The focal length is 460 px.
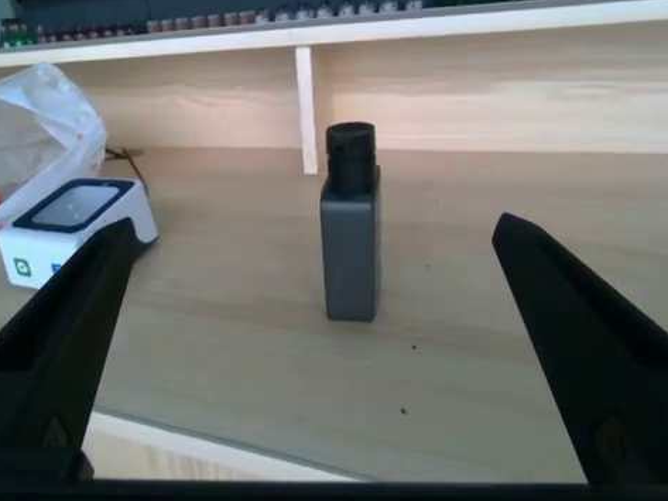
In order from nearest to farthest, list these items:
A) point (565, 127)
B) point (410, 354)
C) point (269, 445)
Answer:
point (269, 445)
point (410, 354)
point (565, 127)

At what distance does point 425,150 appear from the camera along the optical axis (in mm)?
630

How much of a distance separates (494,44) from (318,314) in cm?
39.0

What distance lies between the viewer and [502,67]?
55.8 centimetres

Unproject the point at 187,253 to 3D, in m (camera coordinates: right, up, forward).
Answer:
(-0.147, -0.003, 0.451)

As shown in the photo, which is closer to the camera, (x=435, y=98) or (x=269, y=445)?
(x=269, y=445)

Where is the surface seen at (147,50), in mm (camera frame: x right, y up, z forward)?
(-243, 262, 584)

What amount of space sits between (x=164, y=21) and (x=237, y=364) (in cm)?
213.9

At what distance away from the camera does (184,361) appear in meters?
0.325

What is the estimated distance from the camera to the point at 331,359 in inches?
12.62

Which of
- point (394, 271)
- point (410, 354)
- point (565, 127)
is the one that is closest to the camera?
point (410, 354)

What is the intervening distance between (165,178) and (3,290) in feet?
0.875

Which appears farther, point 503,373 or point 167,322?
point 167,322

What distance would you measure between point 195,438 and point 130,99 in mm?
636

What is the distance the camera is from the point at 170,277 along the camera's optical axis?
41.6cm

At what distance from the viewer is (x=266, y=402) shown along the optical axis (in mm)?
292

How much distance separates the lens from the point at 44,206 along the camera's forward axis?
41.0 cm

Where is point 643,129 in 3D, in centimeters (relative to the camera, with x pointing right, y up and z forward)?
(34.4, 13.6, 55.8)

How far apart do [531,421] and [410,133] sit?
43.0cm

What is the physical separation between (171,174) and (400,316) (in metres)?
0.432

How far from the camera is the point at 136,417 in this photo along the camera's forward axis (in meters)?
0.286

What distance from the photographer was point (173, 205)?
55.0 centimetres

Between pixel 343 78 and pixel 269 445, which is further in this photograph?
pixel 343 78
